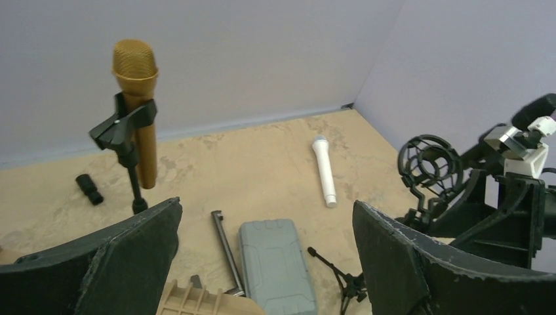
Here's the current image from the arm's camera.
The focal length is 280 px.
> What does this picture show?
A light wooden tabletop holds a gold microphone on a black stand, a white microphone lying down, a flat grey object and other black equipment, with dark gripper fingers in the foreground.
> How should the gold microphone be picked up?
Grip it gently around its body and steady the stand so that it doesn't tip over.
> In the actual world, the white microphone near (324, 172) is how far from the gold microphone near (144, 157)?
around 487 millimetres
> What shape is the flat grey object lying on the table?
Rectangular with rounded corners
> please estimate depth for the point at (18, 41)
around 478 millimetres
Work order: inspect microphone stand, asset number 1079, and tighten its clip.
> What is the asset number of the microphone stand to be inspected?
The asset number is 1079.
